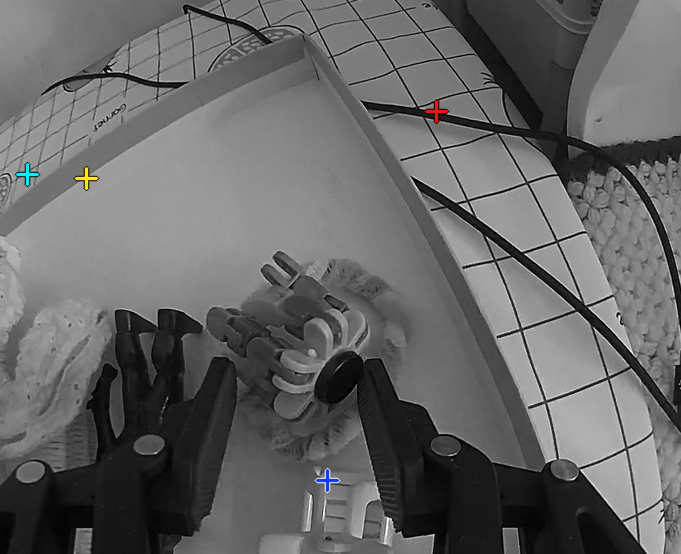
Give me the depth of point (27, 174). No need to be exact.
Around 0.24 m.

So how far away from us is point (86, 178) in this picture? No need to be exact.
Around 0.19 m.

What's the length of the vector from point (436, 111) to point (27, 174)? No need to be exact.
Around 0.30 m.

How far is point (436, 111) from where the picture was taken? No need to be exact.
Around 0.18 m.

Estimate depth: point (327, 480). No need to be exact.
Around 0.10 m.

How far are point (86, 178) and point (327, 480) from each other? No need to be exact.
Around 0.20 m.

